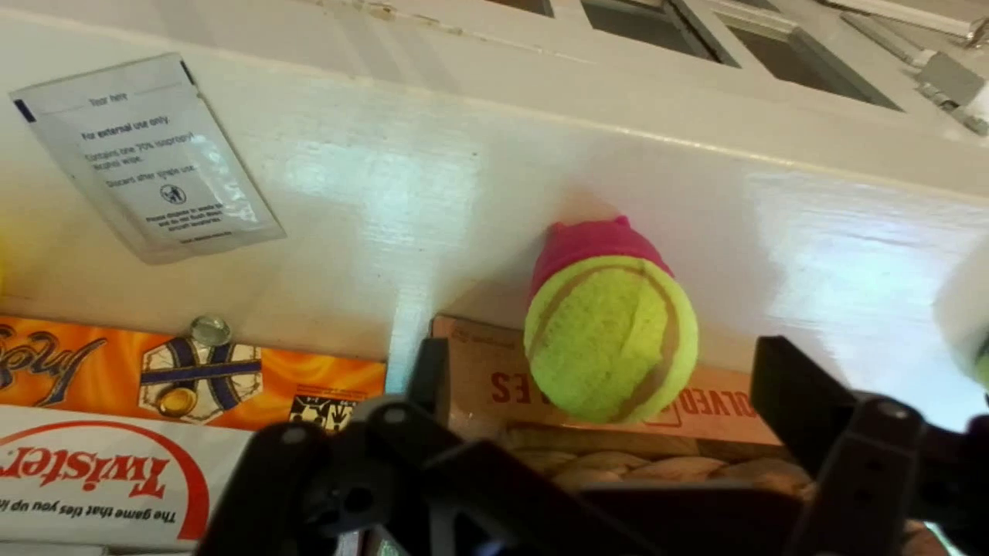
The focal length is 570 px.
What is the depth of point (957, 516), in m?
0.113
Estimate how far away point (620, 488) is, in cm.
9.8
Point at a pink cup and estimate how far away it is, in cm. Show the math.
Position in the image: (595, 242)
Endpoints: (536, 263), (652, 244)
Apparent span = √((652 - 536)² + (263 - 244)²) = 118 px
Real span ≈ 4.5 cm
Depth = focal length × real span / apparent span = 570 × 4.5 / 118 = 21.7 cm
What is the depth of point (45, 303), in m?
0.257
